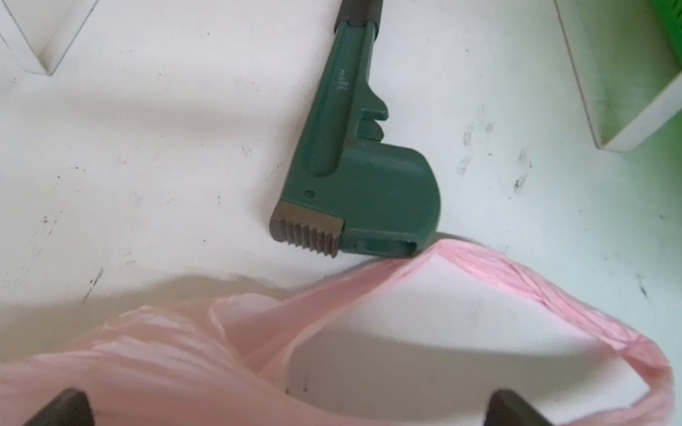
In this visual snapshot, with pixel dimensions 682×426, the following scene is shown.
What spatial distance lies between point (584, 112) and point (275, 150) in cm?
15.3

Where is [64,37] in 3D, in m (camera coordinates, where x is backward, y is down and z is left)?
(-0.202, -0.092, 0.155)

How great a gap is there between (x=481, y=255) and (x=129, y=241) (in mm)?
141

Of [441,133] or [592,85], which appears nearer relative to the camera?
[441,133]

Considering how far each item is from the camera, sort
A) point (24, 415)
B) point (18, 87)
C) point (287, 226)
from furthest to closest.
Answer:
point (18, 87) → point (287, 226) → point (24, 415)

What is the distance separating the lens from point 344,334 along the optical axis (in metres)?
0.151

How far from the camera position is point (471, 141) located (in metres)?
0.198

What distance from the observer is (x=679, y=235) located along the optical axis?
0.186 meters

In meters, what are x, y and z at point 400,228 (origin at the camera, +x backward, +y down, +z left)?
(-0.151, 0.005, -0.020)

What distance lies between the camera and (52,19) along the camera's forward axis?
0.682 ft

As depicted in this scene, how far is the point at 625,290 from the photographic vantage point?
172 mm

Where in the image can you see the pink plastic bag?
(151, 386)

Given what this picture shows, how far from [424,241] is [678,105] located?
114mm

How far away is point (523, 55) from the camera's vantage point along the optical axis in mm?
229

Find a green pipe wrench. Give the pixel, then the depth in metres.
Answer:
(357, 173), 0.159 metres

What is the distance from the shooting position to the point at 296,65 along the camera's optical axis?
0.209 metres

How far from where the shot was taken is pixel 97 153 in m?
0.172

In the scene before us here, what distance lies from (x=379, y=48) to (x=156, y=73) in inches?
4.77

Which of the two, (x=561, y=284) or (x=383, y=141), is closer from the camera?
(x=561, y=284)
